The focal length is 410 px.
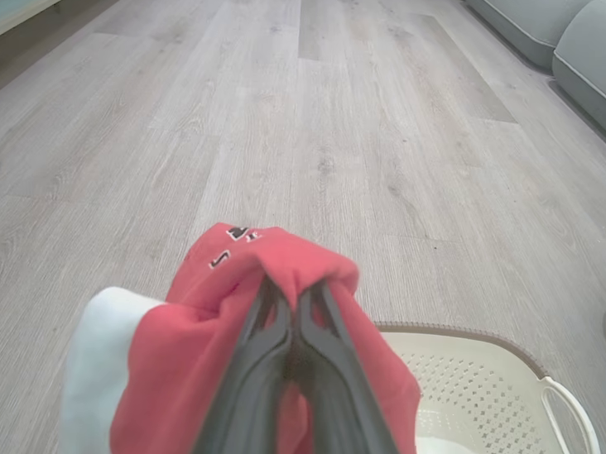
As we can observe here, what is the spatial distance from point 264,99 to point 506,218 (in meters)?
0.767

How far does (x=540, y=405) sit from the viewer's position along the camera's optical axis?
451mm

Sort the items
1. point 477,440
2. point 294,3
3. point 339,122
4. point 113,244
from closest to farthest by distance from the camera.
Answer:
1. point 477,440
2. point 113,244
3. point 339,122
4. point 294,3

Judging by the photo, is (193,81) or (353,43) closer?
(193,81)

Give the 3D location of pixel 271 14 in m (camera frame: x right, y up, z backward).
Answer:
(-0.157, 1.024, -1.931)

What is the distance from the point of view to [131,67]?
51.17 inches

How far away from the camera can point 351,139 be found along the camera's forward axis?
1129 mm

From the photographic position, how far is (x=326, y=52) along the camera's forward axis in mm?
1637

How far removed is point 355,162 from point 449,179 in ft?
0.807

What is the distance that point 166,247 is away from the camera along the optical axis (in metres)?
0.746

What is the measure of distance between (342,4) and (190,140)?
1680mm

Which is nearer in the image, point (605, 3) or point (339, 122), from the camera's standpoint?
point (339, 122)

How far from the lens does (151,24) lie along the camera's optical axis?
1635 mm

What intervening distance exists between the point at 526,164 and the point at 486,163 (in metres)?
0.132

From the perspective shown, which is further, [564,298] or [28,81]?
[28,81]

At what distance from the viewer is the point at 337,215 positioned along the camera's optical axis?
0.870 m

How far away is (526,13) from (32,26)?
2.078m

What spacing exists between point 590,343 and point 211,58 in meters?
1.377

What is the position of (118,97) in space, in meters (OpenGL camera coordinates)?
(-0.524, 0.367, -1.140)

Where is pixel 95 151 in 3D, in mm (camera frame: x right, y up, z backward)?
(-486, 177, -941)

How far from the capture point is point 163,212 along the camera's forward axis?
0.813m

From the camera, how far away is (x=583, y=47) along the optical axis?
4.795 ft

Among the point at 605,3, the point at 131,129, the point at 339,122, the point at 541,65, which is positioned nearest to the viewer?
the point at 131,129
